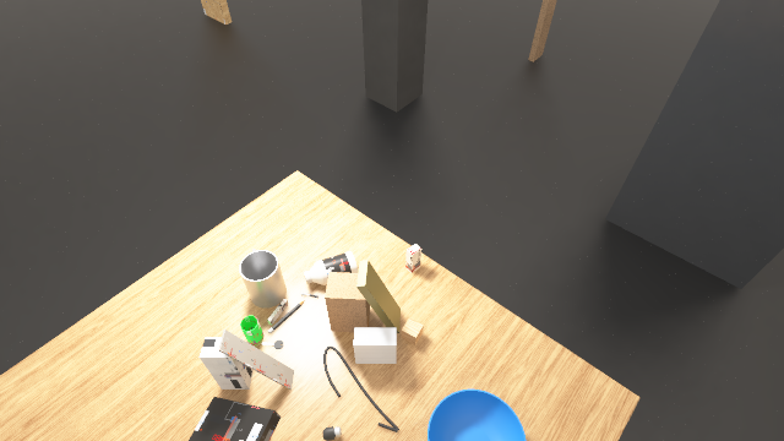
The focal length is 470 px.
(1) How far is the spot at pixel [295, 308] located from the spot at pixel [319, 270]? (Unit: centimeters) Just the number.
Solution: 10
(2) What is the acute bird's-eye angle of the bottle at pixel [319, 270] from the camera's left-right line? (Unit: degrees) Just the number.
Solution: 22
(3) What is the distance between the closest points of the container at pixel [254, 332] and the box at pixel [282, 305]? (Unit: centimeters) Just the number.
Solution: 2
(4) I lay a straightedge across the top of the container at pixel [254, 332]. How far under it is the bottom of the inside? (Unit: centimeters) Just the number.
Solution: 5
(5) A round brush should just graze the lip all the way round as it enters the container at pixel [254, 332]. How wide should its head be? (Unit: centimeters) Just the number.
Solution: 4
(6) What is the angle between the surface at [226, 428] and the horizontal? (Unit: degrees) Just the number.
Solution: 21
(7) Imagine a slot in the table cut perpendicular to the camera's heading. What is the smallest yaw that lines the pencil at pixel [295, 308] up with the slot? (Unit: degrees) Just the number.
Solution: 50
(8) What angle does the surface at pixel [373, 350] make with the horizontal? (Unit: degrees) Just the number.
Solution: 88
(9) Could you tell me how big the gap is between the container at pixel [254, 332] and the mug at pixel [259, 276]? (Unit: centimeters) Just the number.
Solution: 6
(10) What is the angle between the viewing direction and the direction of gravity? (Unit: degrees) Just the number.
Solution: 41
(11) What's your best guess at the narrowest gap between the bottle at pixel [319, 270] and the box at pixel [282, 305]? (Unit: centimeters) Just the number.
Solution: 6
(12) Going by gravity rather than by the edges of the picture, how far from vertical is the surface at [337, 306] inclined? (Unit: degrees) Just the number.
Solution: 0
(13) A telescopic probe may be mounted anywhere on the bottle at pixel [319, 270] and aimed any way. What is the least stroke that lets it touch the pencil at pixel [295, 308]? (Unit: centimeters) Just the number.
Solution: 4
